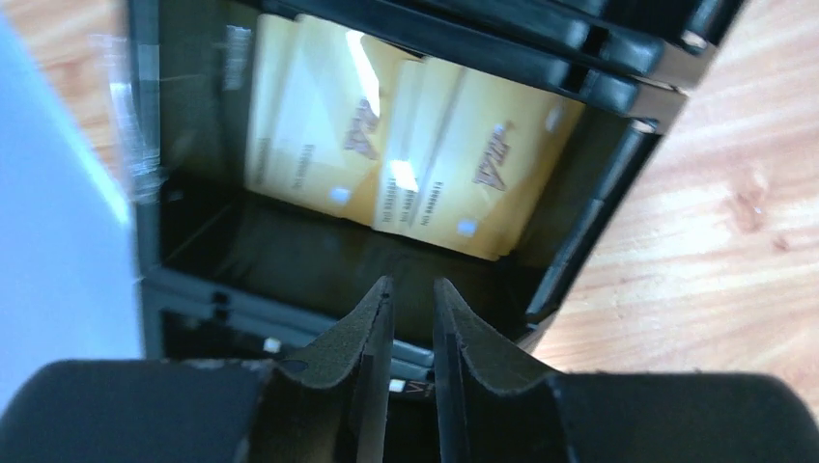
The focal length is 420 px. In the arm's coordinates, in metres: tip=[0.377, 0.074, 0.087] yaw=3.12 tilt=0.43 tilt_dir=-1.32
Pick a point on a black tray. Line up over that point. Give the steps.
Black tray: pixel (579, 241)
Spot straight below the gripper: (430, 207)
Offset right in the image ~ 0.065 m
Offset up in the image ~ 0.004 m
Image right, in the arm's axes = (cos(yaw), sin(yaw)) = (cos(3.12), sin(3.12)) = (-1.000, 0.022)
Image up, in the arm's axes = (-sin(yaw), cos(yaw)) = (-0.022, -1.000)
Move = offset right * image right + offset up * image up = 0.065 * (-1.000, 0.022) + 0.004 * (-0.022, -1.000) = (-0.065, -0.003) m
Goal = tip + move = (0.377, 0.074) + (-0.065, -0.003) = (0.312, 0.071) m
Distance to move = sqrt((-0.065)**2 + (-0.003)**2) = 0.065 m
Lined up to begin with (within 0.02 m)? 0.065 >= 0.02, so no
